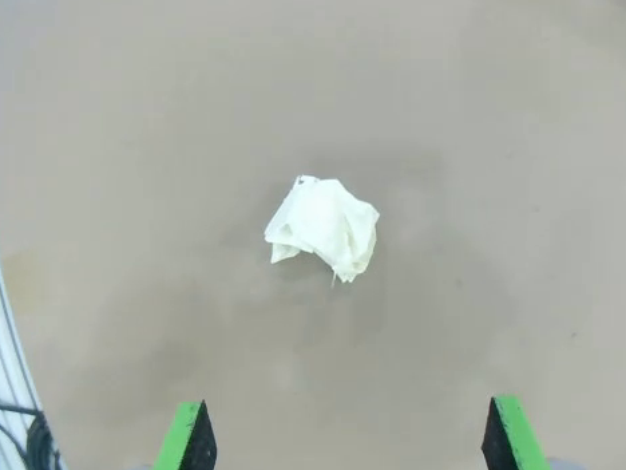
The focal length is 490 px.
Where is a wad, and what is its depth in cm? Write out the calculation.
Position in the image: (324, 226)
Edge pixels: (275, 213), (377, 241)
Apparent size = √((377 − 275)² + (241 − 213)²) = 106 px
Real size ≈ 6.0 cm
Distance from the camera = focal length × real size ÷ apparent size = 490 × 6.0 ÷ 106 = 27.7 cm
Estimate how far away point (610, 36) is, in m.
0.282
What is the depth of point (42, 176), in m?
0.287
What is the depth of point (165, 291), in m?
0.297
